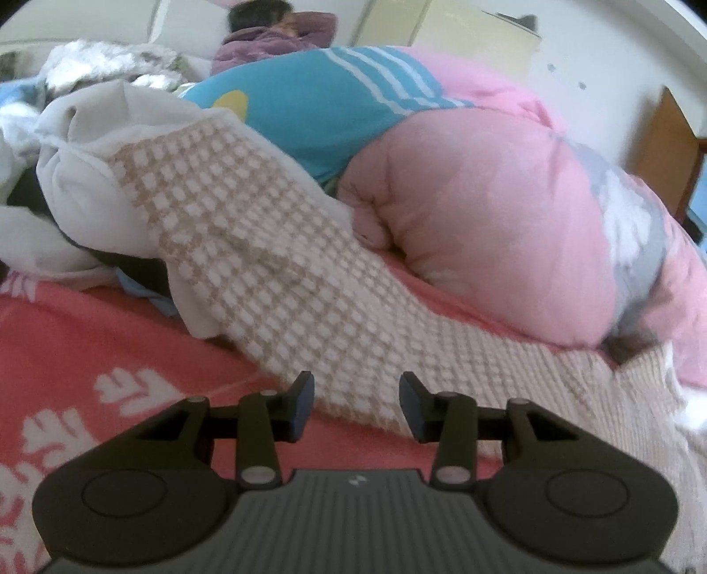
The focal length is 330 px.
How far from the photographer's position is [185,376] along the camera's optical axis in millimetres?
163

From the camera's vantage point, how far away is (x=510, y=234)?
12.73 inches

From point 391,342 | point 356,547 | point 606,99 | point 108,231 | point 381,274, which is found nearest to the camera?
point 356,547

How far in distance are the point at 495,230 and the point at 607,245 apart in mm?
167

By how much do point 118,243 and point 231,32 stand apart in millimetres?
1049

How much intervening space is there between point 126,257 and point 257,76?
29.5 centimetres

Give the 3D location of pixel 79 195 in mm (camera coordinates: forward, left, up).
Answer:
(153, 180, 71)

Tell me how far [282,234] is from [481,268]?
223 millimetres

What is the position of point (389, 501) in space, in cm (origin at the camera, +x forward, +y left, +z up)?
(5.5, -0.7, -3.8)

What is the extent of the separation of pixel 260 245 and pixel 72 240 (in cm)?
13.5

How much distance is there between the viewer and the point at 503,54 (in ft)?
5.312

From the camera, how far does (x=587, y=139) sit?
178.5 cm

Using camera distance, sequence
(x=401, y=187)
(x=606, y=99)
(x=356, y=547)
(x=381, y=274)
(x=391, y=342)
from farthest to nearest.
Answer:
(x=606, y=99)
(x=401, y=187)
(x=381, y=274)
(x=391, y=342)
(x=356, y=547)

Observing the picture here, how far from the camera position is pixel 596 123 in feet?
5.575

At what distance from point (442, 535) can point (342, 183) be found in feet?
1.225

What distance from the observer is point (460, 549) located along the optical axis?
42 millimetres

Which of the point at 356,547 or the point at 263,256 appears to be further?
the point at 263,256

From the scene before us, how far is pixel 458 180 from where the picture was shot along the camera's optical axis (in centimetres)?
31.8

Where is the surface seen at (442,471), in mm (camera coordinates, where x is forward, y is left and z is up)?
(64, -19, -37)

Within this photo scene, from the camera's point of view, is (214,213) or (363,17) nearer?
(214,213)

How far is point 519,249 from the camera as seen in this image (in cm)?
32.6

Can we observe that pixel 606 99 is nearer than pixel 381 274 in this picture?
No

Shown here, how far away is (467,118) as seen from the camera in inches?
11.90
